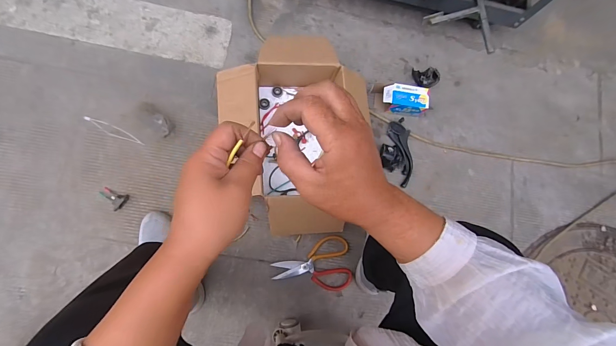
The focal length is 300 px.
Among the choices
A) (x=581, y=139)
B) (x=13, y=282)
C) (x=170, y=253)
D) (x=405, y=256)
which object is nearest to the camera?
(x=170, y=253)

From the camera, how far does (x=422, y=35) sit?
2.977 ft

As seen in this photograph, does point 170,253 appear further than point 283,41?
No

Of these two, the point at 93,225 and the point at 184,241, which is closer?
the point at 184,241

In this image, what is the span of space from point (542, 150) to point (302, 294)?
0.814 meters

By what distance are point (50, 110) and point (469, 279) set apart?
0.972 meters

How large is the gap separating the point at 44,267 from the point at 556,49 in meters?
1.572

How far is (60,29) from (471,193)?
120.3 cm

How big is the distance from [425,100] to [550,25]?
589 millimetres

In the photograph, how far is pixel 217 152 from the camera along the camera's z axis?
257mm

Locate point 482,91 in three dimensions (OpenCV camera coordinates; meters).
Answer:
(0.533, -0.250, 0.909)

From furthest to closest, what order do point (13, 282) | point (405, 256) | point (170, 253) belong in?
point (13, 282) > point (405, 256) > point (170, 253)

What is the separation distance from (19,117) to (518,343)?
1.068 metres

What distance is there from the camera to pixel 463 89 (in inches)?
35.59

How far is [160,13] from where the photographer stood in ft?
2.715

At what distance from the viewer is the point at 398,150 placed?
0.838 metres

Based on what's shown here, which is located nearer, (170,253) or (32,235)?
(170,253)

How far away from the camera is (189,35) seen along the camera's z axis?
830mm

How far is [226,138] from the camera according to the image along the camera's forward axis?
0.263 meters

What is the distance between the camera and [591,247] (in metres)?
0.843

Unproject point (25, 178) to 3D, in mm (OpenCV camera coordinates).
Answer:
(-682, 14, 719)

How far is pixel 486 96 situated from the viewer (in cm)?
90.9

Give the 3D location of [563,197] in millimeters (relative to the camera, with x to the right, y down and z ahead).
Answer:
(736, 72, 858)
